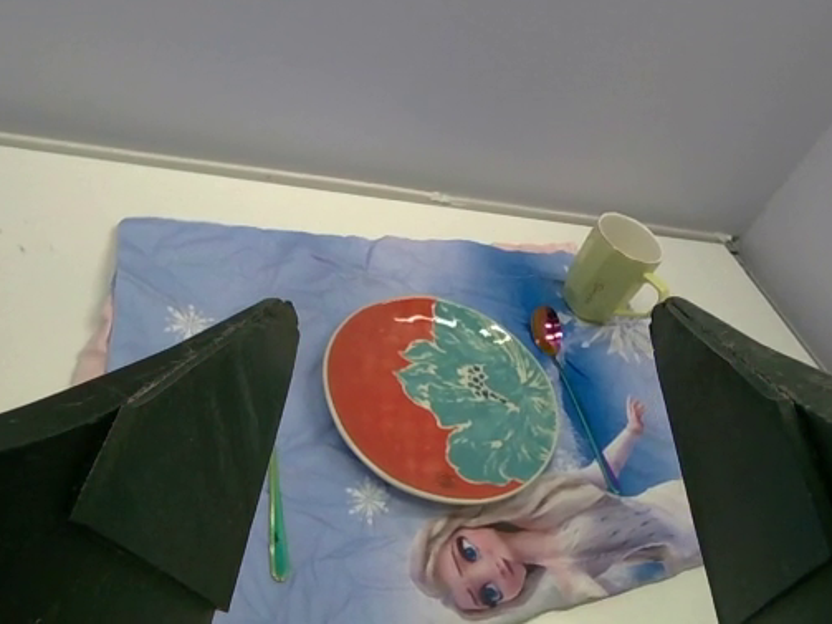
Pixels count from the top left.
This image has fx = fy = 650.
Query: Where in the image can you see a spoon?
Result: (548,331)
